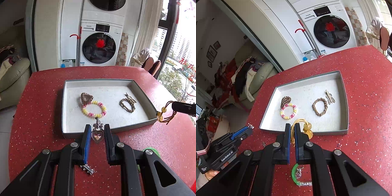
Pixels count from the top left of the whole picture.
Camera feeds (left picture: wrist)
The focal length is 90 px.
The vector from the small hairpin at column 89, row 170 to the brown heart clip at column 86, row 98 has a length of 0.211m.
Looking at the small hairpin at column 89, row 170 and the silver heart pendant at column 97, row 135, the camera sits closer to the silver heart pendant.
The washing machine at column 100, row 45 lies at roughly 1.170m from the camera.
